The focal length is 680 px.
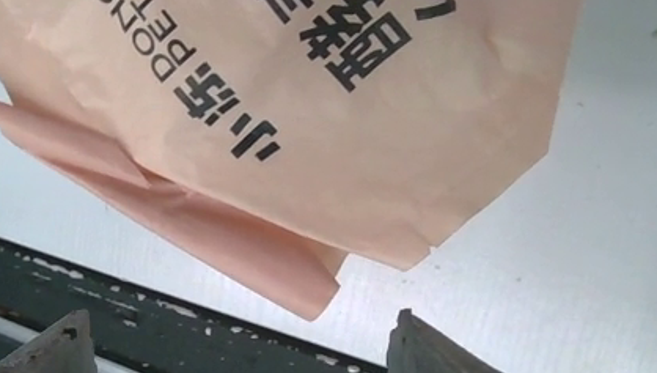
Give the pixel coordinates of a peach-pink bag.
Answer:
(269, 43)

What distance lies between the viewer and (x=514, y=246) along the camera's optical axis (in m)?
0.311

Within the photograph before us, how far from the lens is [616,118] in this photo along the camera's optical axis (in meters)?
0.293

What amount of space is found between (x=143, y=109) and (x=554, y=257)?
204mm

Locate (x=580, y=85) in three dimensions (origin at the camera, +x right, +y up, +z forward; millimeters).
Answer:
(102, 40, 296)

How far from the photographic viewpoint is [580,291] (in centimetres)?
30.3

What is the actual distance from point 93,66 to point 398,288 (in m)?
0.203

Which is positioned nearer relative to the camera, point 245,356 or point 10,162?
point 245,356

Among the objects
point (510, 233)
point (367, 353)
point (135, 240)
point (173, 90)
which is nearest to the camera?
point (173, 90)

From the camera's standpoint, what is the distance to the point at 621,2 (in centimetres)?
28.8

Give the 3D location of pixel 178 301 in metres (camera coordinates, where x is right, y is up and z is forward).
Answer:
(-0.085, -0.065, 0.374)

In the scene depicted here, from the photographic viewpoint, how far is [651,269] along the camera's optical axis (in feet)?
0.963

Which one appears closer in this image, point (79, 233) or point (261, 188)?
point (261, 188)

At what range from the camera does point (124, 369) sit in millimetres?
390

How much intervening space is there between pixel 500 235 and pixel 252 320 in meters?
0.135

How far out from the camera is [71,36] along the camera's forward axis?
0.167m

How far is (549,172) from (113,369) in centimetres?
26.6

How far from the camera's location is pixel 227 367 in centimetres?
36.6
